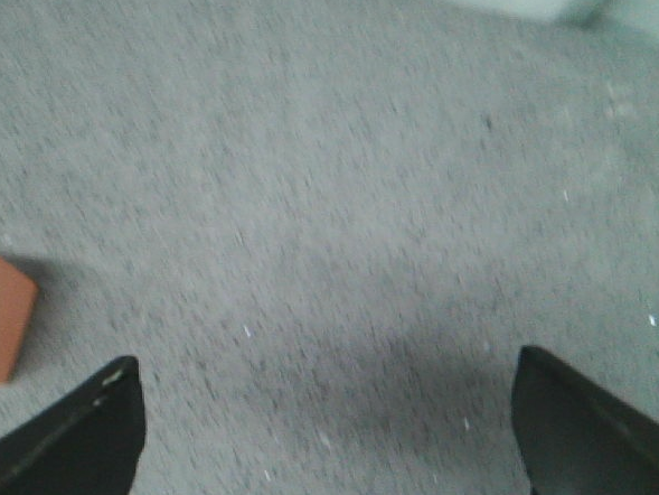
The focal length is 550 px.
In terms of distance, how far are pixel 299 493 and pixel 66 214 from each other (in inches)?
8.75

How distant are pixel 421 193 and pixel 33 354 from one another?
26.6 centimetres

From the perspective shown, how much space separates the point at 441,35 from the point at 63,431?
16.98 inches

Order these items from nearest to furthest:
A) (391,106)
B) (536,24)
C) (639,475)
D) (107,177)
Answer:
(639,475) → (107,177) → (391,106) → (536,24)

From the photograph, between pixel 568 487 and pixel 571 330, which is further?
pixel 571 330

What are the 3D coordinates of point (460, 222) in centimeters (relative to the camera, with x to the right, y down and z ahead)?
(9.2, -1.8, 38.7)

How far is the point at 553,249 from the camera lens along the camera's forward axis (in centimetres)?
38.9

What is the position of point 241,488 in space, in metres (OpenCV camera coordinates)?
(-0.049, 0.134, 0.311)

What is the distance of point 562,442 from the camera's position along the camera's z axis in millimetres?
95

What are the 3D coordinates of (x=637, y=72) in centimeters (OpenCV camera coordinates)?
(25.2, -14.3, 45.5)

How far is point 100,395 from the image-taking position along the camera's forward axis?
0.094 meters

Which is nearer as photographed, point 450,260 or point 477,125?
point 450,260

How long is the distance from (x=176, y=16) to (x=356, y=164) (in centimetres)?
17.9

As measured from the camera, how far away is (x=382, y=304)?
14.13 inches

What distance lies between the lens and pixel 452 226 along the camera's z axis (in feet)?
1.264

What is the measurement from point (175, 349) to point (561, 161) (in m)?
0.306

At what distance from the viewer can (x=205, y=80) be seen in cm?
40.0

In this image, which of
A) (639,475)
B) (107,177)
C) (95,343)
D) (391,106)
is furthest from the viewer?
(391,106)

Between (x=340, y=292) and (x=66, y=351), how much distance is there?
16.7 cm

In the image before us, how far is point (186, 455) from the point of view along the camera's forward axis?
31.3 centimetres

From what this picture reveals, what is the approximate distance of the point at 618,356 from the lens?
1.204 ft

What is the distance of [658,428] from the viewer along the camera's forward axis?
8.1 centimetres

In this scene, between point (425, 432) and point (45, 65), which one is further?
point (45, 65)
